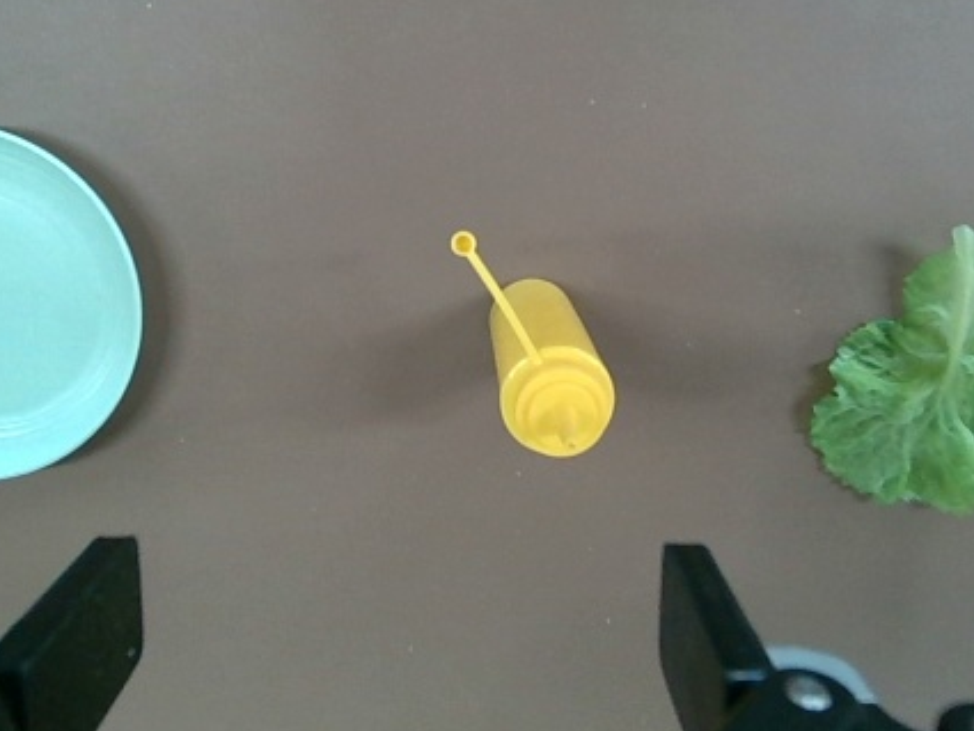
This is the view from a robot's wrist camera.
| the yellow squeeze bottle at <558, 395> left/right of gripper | right |
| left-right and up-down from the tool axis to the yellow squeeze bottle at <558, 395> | right: 4.8 cm; down: 2.4 cm |
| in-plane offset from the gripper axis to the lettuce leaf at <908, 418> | right: 26.2 cm; down: 7.9 cm |
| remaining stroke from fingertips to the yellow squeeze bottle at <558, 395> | 18.8 cm |
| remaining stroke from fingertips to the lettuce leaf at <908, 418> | 32.3 cm |
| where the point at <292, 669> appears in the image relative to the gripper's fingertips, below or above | below |
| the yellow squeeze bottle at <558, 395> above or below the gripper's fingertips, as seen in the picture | above |
